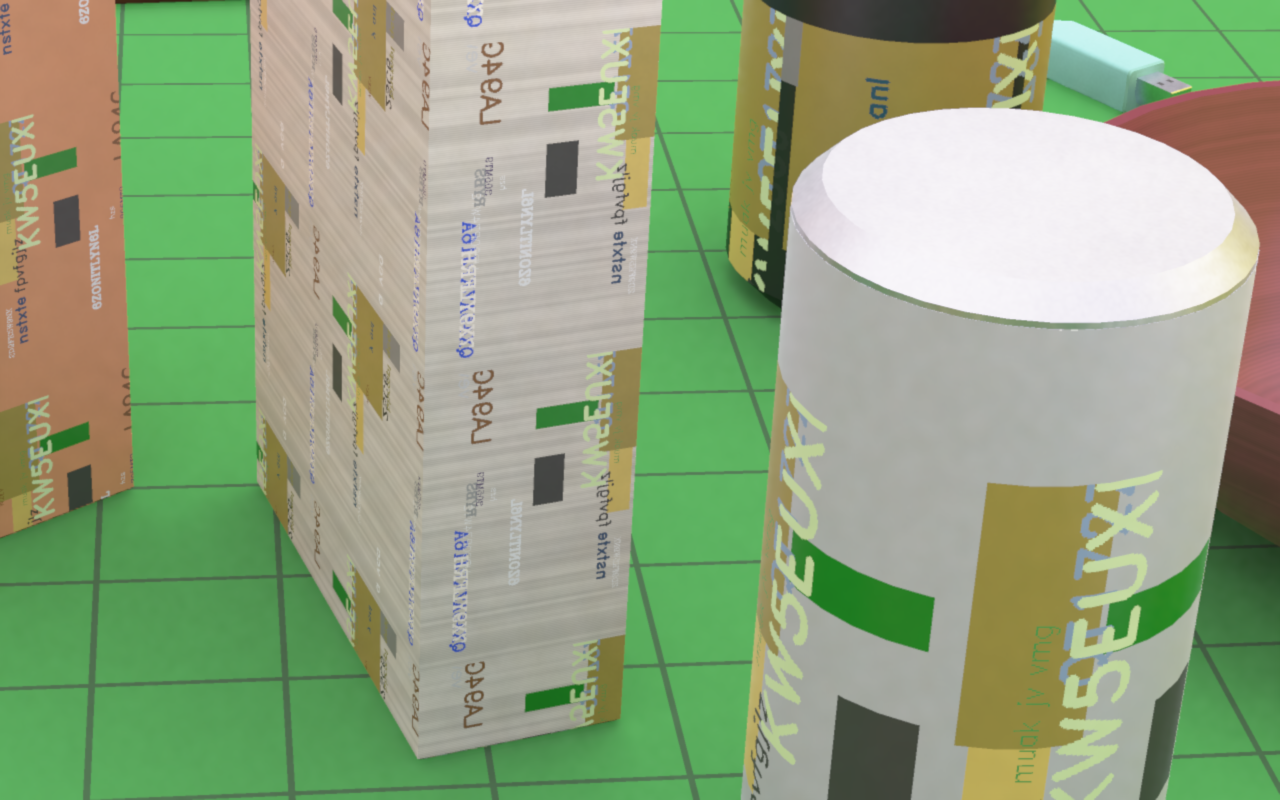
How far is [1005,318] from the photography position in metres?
0.382

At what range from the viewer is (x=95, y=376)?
1.780ft

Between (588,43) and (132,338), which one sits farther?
(132,338)

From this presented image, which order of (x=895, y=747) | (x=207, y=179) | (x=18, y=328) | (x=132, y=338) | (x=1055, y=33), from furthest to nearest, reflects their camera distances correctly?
(x=1055, y=33), (x=207, y=179), (x=132, y=338), (x=18, y=328), (x=895, y=747)

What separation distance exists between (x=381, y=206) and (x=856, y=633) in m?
0.107

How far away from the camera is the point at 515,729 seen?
492 mm

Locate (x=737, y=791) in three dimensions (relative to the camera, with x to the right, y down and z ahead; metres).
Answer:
(0.016, 0.065, 0.485)

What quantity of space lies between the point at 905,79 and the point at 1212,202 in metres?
0.196

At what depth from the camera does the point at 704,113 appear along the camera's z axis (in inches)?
28.97

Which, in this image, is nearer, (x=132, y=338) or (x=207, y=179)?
(x=132, y=338)

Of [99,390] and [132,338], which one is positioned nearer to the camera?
[99,390]

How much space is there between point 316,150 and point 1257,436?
0.556ft

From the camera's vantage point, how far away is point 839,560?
41.2cm

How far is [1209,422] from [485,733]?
5.77 inches

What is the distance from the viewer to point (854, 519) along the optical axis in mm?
407

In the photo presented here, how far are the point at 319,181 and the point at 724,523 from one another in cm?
11.6

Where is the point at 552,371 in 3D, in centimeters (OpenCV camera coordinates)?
(-1.4, -0.5, 46.1)

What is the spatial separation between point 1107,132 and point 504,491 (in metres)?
0.113

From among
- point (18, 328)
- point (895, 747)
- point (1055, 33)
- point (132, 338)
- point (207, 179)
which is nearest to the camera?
point (895, 747)

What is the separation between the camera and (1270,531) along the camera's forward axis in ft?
1.743

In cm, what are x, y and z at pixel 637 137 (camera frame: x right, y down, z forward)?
(0.0, -4.0, 44.7)

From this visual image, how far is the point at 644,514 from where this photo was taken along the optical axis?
1.844 feet

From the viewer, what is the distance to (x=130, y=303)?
629 mm
